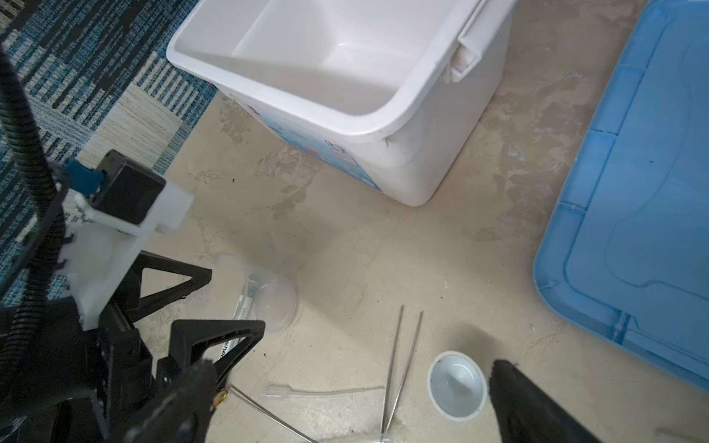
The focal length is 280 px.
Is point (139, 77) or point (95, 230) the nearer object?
point (95, 230)

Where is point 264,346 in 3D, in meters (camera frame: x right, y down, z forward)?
(-0.107, 0.139, 0.338)

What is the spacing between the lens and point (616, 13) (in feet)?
1.014

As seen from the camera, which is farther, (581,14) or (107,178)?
(581,14)

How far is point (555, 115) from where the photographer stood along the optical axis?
29.7cm

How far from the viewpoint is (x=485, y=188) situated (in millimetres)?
299

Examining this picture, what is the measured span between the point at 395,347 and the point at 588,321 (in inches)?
6.33

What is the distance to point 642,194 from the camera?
0.240 meters

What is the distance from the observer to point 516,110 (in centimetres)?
31.5

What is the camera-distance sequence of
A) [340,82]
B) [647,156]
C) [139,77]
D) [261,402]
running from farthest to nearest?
[139,77]
[340,82]
[261,402]
[647,156]

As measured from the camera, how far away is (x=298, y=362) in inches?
12.43

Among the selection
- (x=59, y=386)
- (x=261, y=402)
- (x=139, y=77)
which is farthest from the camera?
(x=139, y=77)

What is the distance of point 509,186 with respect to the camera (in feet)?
0.954

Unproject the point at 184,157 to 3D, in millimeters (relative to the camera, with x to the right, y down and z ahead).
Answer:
(-327, -116, 545)

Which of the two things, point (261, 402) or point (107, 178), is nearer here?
point (107, 178)

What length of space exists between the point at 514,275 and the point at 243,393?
316 millimetres

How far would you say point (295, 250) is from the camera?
1.208ft

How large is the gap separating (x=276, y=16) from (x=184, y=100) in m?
0.340

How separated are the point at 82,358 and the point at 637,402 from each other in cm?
36.6

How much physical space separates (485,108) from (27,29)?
2.158ft

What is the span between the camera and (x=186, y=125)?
625 millimetres

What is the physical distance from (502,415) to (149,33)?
2.361 feet

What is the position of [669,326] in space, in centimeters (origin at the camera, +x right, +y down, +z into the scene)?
(23.0, 7.2, 20.8)
